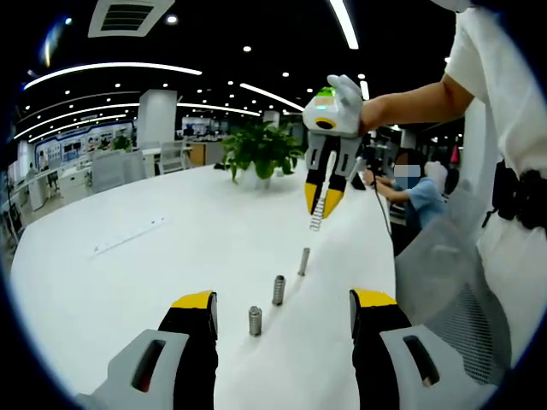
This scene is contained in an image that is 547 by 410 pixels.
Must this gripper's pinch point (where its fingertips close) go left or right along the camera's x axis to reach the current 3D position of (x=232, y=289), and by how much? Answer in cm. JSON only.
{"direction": "left", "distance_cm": 8.3}

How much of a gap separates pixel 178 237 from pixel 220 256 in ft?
0.438

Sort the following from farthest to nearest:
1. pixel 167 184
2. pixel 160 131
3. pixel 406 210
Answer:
pixel 160 131 → pixel 406 210 → pixel 167 184

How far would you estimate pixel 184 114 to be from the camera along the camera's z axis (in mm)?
5040

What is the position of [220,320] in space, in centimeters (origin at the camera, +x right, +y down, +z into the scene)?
(-8.5, 16.1, 21.3)

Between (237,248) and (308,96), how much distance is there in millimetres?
6150

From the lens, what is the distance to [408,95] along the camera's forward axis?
221 mm

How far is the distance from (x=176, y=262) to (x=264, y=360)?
9.82 inches

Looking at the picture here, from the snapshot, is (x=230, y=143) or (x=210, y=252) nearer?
(x=210, y=252)

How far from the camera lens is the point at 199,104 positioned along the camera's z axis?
517.7cm

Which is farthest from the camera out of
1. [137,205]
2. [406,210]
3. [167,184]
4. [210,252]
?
[406,210]

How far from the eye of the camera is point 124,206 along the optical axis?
1.616 ft

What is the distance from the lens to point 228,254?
14.23 inches

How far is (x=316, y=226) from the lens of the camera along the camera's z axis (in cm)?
28.1

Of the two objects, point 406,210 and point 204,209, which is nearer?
point 204,209

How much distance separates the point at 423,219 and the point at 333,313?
1012 mm

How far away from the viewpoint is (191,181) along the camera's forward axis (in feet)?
2.747

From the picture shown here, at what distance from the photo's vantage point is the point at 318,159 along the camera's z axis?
268 millimetres

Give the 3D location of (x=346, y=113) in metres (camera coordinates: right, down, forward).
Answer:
(0.085, -0.122, 0.197)

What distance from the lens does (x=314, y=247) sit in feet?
1.363

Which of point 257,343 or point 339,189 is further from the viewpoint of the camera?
point 339,189

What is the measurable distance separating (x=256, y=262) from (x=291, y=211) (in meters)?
0.283

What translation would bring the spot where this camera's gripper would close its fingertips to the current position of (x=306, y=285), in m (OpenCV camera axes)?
(0.043, 0.079, 0.183)

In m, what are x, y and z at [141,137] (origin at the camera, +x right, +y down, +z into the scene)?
(-4.124, -2.120, 3.902)

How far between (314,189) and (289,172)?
1.702ft

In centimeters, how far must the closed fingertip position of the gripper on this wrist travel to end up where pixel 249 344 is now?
14.4

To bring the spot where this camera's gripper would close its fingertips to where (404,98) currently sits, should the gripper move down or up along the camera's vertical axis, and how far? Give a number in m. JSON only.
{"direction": "up", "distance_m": 0.257}
